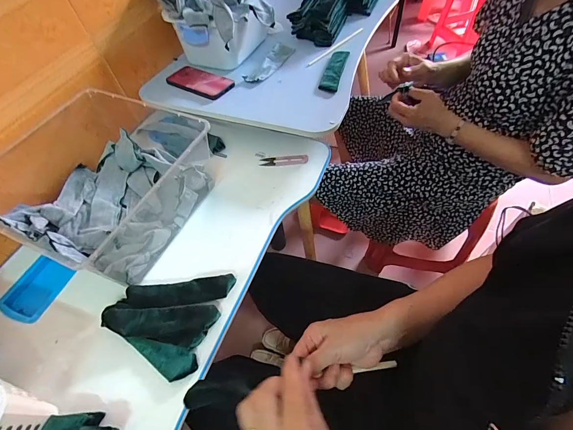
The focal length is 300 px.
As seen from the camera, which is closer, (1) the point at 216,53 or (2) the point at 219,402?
(2) the point at 219,402

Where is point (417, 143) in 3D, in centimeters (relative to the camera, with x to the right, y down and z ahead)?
(35.5, -19.2, 81.5)

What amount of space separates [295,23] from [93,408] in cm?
92.4

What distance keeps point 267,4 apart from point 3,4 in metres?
0.525

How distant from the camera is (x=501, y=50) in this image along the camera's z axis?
610mm

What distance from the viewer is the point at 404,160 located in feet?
2.593

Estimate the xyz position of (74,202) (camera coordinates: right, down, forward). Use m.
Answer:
(-0.404, -0.025, 0.574)

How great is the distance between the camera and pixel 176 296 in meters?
0.480

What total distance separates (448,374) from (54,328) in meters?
0.618

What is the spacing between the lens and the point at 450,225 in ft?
2.902

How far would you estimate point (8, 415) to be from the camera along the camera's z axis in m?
0.335

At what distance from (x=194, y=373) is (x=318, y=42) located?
82.4cm

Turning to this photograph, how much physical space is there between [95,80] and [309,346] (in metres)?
0.700

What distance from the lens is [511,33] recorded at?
0.601 meters

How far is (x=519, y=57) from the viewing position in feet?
1.834

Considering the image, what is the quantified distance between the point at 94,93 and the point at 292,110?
1.358ft

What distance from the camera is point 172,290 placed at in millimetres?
483

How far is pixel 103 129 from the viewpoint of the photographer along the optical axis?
682 millimetres

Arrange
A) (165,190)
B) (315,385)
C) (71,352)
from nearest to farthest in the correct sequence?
(315,385) → (71,352) → (165,190)

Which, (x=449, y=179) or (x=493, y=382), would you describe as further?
(x=449, y=179)

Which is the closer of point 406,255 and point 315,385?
point 315,385

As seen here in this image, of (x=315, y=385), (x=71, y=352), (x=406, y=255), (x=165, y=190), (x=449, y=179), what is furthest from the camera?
(x=406, y=255)

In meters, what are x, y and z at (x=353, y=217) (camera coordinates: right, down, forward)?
(0.203, 0.008, 0.917)
